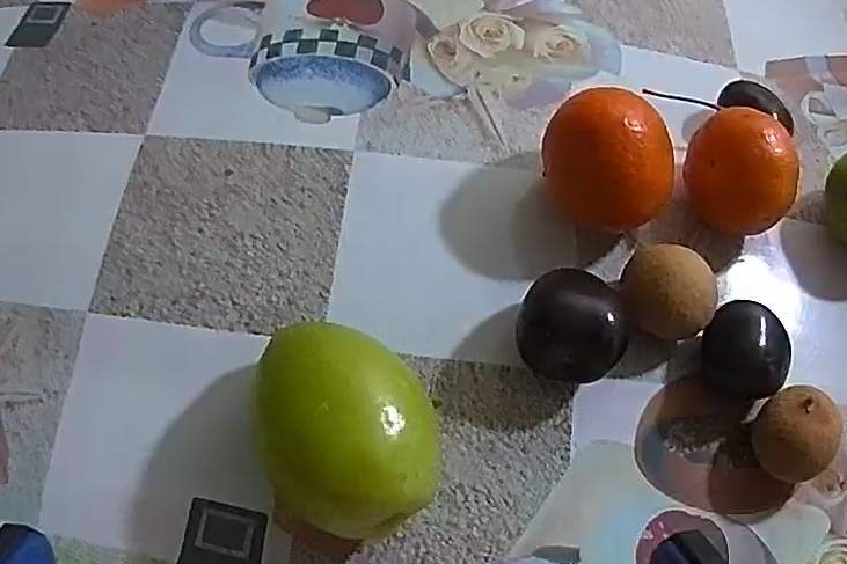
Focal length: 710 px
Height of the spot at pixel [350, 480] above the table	32 millimetres.
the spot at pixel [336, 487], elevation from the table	31 millimetres.
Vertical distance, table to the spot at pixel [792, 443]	18 millimetres.
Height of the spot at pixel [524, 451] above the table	0 millimetres.
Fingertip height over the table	39 millimetres.
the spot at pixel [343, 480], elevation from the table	32 millimetres.
